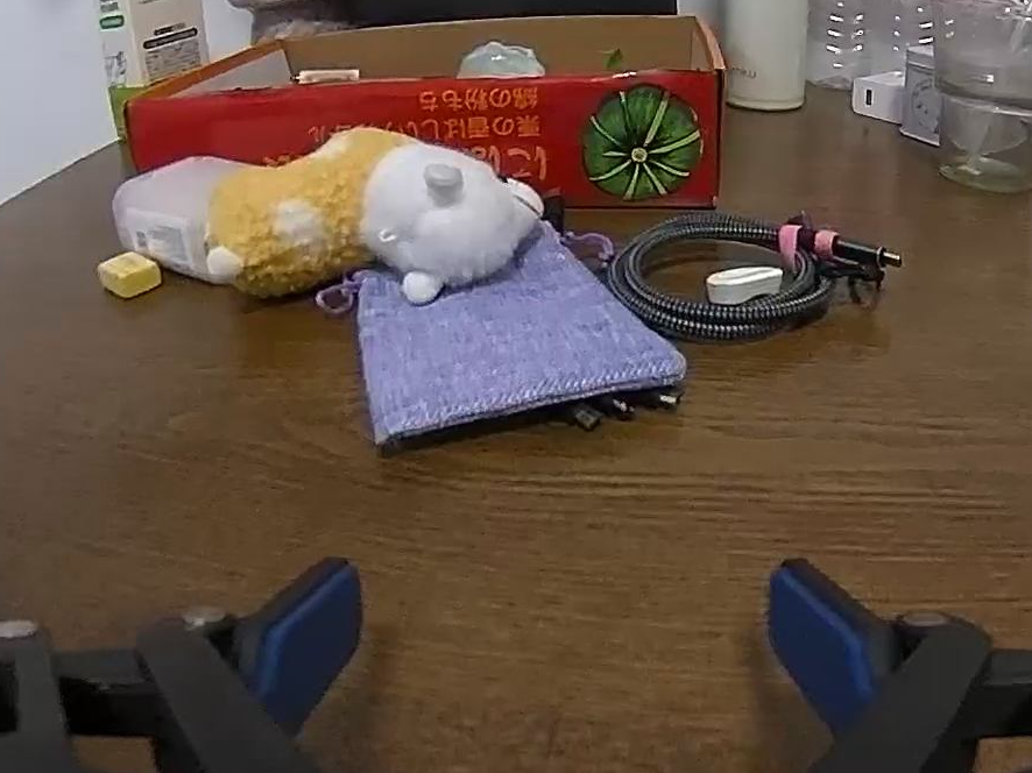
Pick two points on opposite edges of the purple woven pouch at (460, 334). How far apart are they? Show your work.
Actual size ≈ 9.0 cm
Edge pixels: (362, 355), (617, 303)
Size in the image = √((617 - 362)² + (355 - 303)²) = 260 px
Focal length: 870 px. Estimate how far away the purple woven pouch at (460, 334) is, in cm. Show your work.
Depth = focal length × actual size / size in the image = 870 × 9.0 / 260 = 30.1 cm
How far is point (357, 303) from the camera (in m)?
0.34
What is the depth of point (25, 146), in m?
0.92
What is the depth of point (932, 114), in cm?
53.1
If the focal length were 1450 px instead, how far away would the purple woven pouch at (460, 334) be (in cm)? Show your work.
Depth = focal length × actual size / size in the image = 1450 × 9.0 / 260 = 50.2 cm
